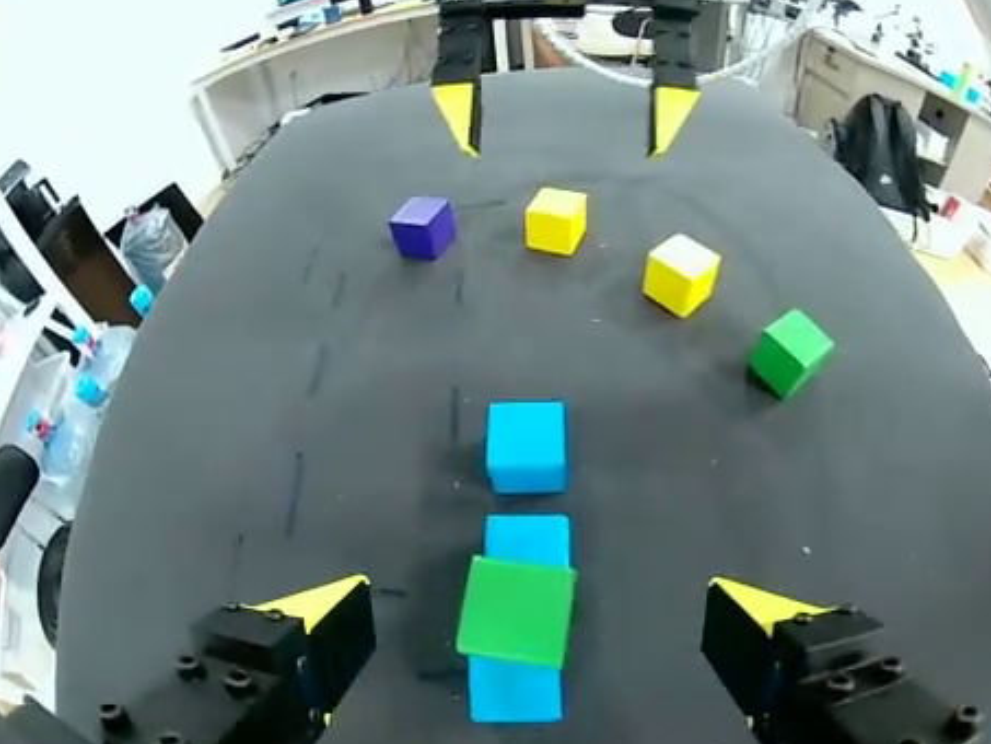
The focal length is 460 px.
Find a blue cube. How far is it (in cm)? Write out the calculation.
Position in the image: (523, 434)
Edge pixels: (526, 403), (526, 493)
Size in pixels = 493 - 403 = 90 px
Physical size ~ 3.8 cm
Depth = focal length * physical size / size in pixels = 460 * 3.8 / 90 = 19.4 cm
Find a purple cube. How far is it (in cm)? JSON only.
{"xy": [421, 226], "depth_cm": 26.5}
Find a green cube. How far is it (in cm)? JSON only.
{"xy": [519, 605], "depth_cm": 12.4}
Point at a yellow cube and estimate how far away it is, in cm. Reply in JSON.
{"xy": [679, 281], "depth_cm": 23.3}
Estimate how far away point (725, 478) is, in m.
0.201
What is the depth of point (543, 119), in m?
0.404
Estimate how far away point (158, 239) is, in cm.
124.4
